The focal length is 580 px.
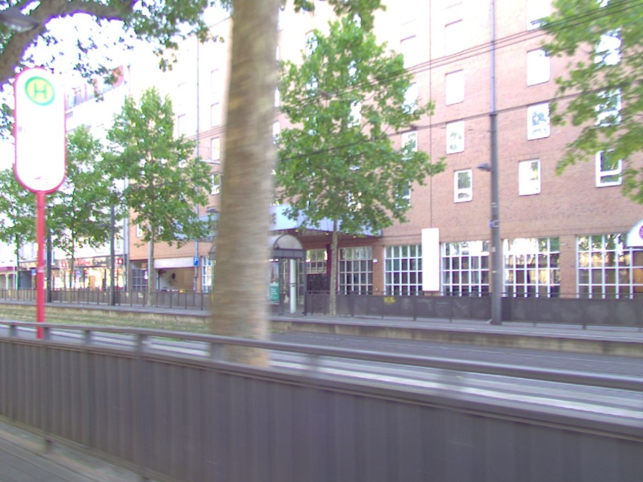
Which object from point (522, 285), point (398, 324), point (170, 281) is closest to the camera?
point (398, 324)

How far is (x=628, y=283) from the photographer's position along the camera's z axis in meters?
30.1

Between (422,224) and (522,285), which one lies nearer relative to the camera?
(522,285)

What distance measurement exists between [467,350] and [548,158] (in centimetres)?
1865

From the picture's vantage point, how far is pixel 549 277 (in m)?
34.6

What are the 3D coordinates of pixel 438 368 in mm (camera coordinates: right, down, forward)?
(2201, 2312, 10740)

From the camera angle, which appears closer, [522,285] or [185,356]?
[185,356]

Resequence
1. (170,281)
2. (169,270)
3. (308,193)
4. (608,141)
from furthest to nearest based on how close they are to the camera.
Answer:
1. (170,281)
2. (169,270)
3. (308,193)
4. (608,141)

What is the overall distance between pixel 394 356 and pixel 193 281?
158 feet

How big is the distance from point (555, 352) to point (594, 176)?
1745 cm

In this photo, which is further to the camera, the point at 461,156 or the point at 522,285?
the point at 461,156

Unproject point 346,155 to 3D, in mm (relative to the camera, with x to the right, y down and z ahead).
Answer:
(942, -3029, 21485)

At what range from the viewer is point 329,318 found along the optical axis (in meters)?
21.2

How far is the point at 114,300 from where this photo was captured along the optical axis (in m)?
34.9

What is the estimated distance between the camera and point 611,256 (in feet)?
100

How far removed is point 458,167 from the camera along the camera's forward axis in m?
32.8

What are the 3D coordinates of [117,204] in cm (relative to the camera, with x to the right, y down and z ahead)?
(-1092, -189, 3173)

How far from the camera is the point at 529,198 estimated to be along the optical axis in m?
29.8

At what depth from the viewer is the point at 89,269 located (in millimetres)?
60961

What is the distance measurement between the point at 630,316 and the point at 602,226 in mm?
13614

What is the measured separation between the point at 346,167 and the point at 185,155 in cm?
1421

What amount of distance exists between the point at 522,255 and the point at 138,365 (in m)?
24.9

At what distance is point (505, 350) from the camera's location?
13.6 metres
